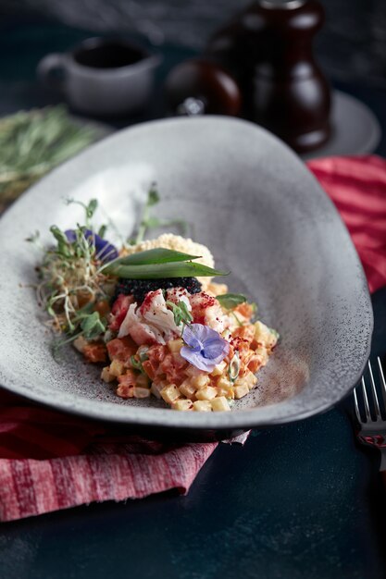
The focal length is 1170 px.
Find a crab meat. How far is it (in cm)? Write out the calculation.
Location: (159, 314)
Endpoints: (146, 295), (172, 335)
Size in the image = √((172 - 146)² + (335 - 295)²) = 48 px
True size ≈ 2.6 cm
Depth = focal length × true size / size in the image = 1170 × 2.6 / 48 = 63.4 cm
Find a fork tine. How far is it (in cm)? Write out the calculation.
Location: (374, 392)
Endpoints: (368, 361), (379, 417)
Size in the image = √((379 - 368)² + (417 - 361)²) = 57 px
True size ≈ 3.1 cm
Depth = focal length × true size / size in the image = 1170 × 3.1 / 57 = 63.6 cm
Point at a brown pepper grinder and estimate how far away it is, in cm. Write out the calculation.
Location: (202, 90)
Endpoints: (166, 82), (241, 97)
Size in the image = √((241 - 166)² + (97 - 82)²) = 76 px
True size ≈ 5.8 cm
Depth = focal length × true size / size in the image = 1170 × 5.8 / 76 = 89.3 cm
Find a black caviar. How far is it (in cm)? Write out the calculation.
Location: (153, 286)
Endpoints: (115, 289), (199, 283)
Size in the image = √((199 - 115)² + (289 - 283)²) = 84 px
True size ≈ 4.8 cm
Depth = focal length × true size / size in the image = 1170 × 4.8 / 84 = 66.9 cm
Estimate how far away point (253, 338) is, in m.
0.662
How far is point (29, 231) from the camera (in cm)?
72.7
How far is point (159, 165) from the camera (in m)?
0.809
